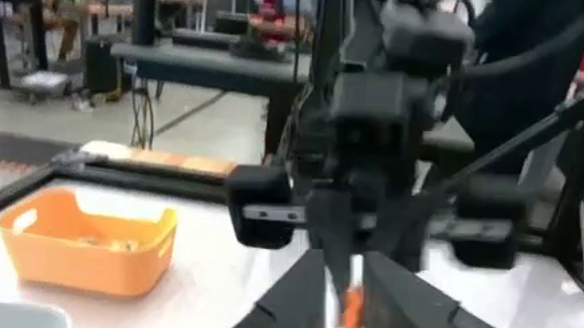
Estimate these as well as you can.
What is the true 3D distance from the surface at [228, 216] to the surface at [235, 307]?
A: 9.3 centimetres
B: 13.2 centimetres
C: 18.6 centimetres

C

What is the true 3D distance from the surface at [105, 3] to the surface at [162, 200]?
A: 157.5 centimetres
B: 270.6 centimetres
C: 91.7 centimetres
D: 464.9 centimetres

D

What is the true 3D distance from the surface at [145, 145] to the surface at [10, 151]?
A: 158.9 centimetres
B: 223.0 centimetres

B

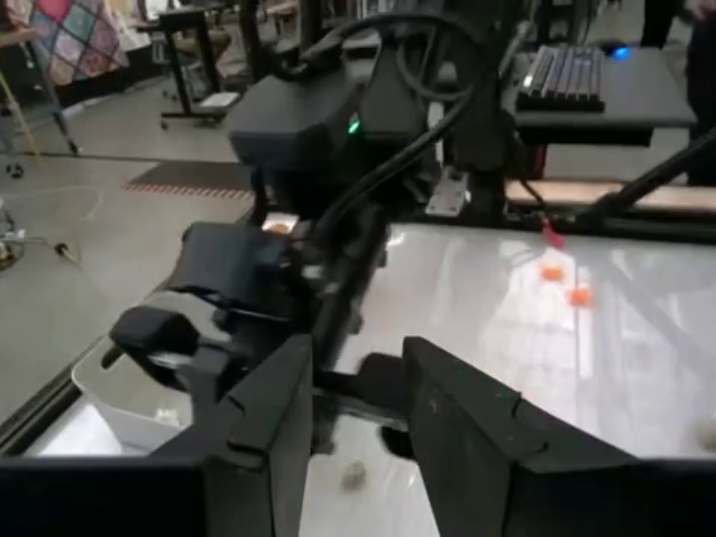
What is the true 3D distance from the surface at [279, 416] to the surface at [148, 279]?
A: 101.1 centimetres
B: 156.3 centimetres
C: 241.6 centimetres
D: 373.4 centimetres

C

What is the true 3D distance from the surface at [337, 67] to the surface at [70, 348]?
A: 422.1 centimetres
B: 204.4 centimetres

B

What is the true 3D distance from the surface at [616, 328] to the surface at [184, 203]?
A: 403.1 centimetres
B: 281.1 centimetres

B

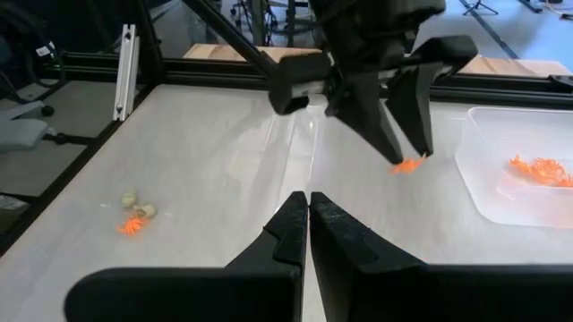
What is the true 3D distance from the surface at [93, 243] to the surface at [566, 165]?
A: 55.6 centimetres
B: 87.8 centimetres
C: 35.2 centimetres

A

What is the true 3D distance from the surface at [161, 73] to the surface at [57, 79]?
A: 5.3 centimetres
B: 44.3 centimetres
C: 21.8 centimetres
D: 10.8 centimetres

C

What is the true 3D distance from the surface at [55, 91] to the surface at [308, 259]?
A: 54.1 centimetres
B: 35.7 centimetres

A

